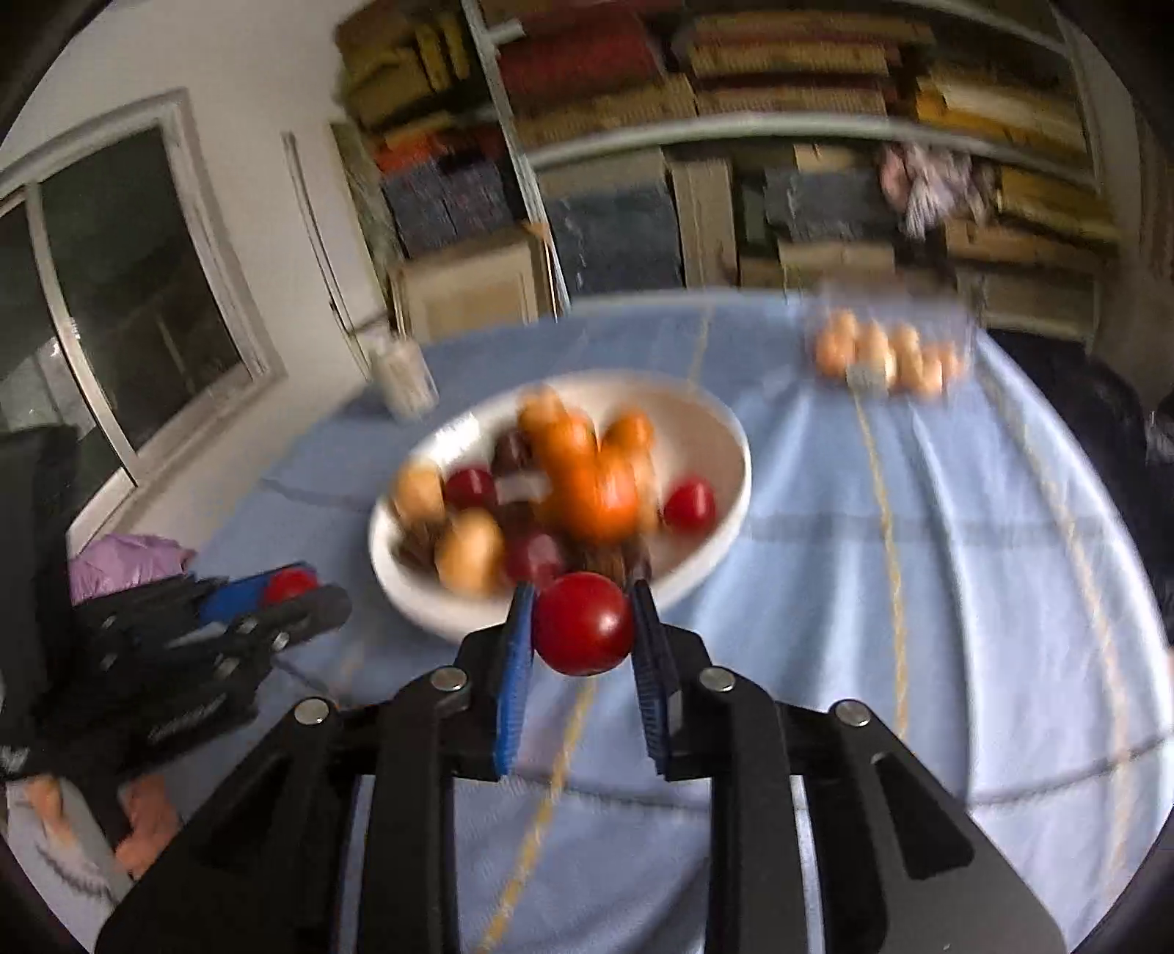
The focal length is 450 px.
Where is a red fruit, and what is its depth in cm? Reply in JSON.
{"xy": [470, 485], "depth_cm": 30.1}
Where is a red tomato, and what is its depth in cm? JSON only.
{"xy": [585, 634], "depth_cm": 10.5}
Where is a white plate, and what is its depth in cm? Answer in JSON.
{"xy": [698, 432], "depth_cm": 31.0}
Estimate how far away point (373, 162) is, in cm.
126.2
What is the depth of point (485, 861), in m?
0.143
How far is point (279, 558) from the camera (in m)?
0.350
